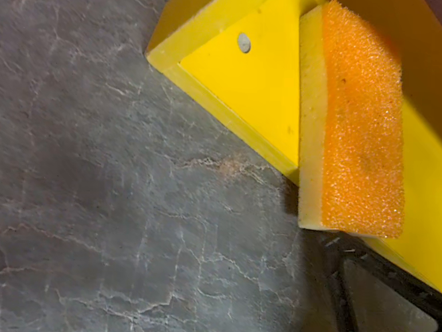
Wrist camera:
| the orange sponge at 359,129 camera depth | 24.0 centimetres. |
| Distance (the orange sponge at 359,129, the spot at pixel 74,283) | 17.5 centimetres. |
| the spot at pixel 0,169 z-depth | 13.2 centimetres. |
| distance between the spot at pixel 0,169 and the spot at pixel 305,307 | 18.6 centimetres. |
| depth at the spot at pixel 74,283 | 14.5 centimetres. |
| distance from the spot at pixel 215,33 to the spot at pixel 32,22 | 7.5 centimetres. |
